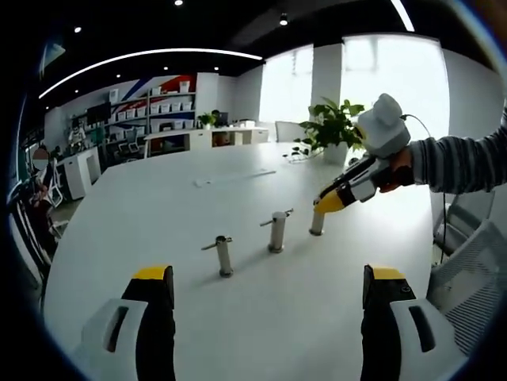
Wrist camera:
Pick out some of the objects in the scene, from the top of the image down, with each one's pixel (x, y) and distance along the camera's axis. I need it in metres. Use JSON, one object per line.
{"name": "white storage bin", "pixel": [184, 86], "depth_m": 3.929}
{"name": "white storage bin", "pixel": [165, 108], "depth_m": 3.822}
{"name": "green potted plant", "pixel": [207, 120], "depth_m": 2.981}
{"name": "white storage bin", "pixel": [188, 124], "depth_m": 4.430}
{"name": "green potted plant", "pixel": [332, 130], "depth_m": 0.753}
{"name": "white desk", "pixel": [194, 139], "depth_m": 2.589}
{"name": "silver metal cylinder", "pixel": [316, 228], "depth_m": 0.295}
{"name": "silver metal cylinder", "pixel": [275, 245], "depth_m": 0.250}

